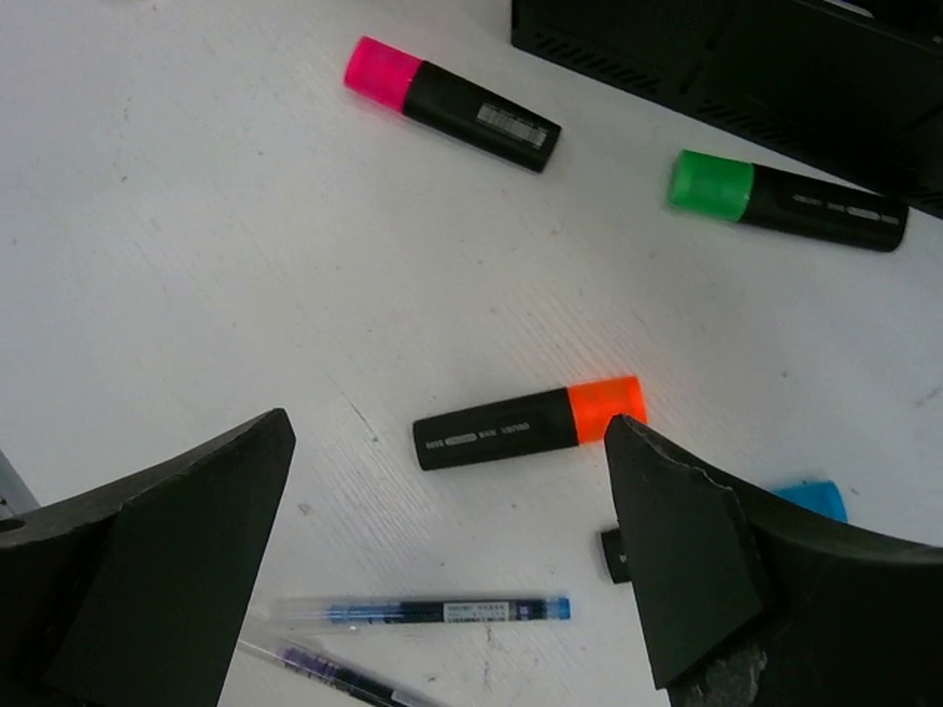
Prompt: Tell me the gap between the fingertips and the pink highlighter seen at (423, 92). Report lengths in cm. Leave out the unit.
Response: 18.4

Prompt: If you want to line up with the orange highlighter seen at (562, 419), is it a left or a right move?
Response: right

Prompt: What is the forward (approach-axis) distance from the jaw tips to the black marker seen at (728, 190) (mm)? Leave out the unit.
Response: 140

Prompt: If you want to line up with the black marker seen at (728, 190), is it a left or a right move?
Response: right

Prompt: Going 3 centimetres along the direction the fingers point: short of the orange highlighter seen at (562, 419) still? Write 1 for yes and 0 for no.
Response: 1

